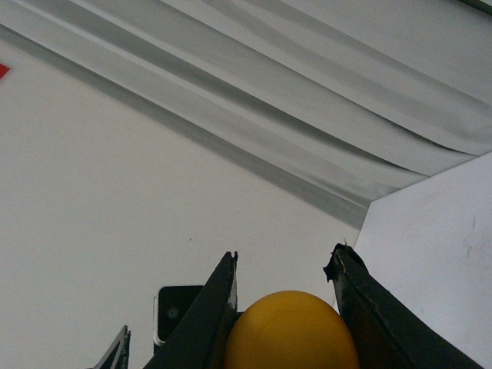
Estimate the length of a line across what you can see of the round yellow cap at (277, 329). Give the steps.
Physical size ≈ 3.0 cm
Edges: (232, 329), (347, 329)
Size in pixels = 347 - 232 = 115 px
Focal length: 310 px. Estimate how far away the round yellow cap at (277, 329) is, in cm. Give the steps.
Distance = focal length * physical size / size in pixels = 310 * 3.0 / 115 = 8.1 cm
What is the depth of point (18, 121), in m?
0.793
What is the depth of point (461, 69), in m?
0.386
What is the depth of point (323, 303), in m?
0.084
